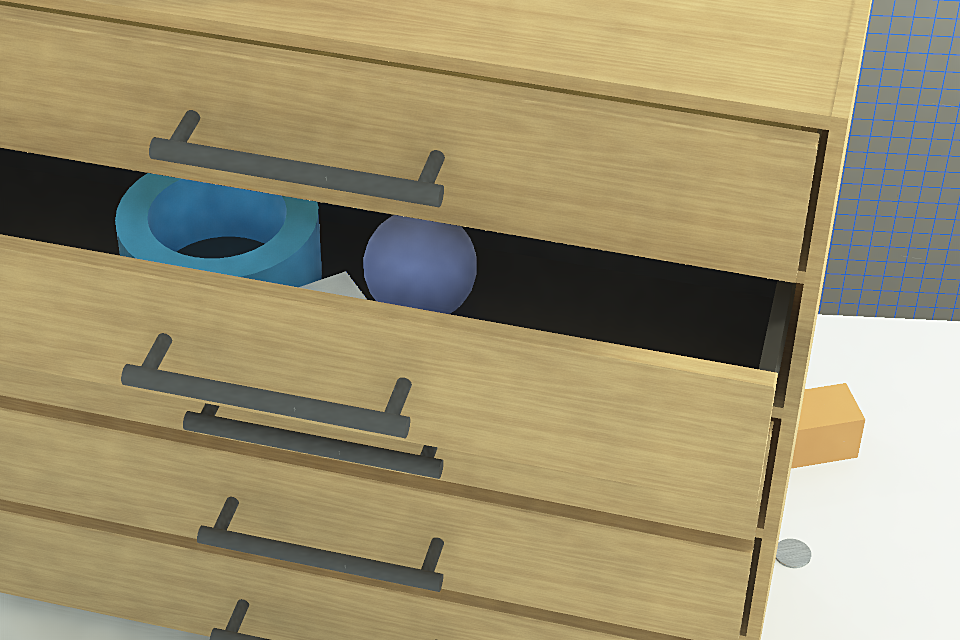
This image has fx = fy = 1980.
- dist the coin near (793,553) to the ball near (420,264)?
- 44.3 centimetres.
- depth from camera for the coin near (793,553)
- 136.7 centimetres.
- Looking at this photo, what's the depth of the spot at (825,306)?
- 189.0 centimetres.
